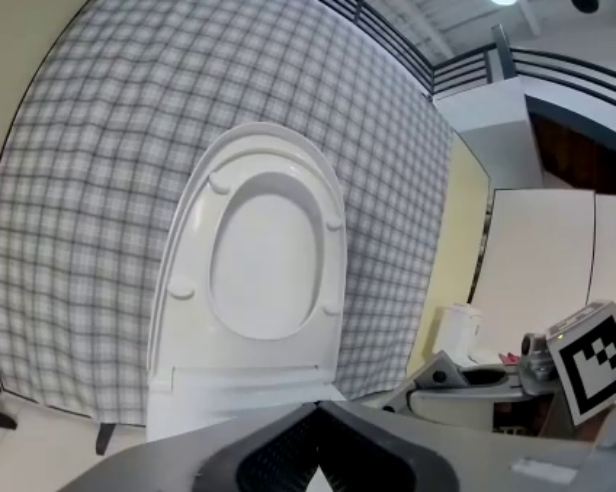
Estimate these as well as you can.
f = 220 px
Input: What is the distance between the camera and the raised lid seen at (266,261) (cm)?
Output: The raised lid seen at (266,261) sits about 44.3 centimetres away.
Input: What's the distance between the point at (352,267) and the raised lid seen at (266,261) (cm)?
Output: It's about 48.3 centimetres.
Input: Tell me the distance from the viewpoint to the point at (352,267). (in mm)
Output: 848 millimetres, roughly.
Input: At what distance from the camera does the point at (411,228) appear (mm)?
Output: Roughly 1042 millimetres.
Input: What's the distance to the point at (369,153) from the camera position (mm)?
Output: Approximately 862 millimetres.
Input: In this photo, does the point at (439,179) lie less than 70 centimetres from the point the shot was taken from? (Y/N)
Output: N
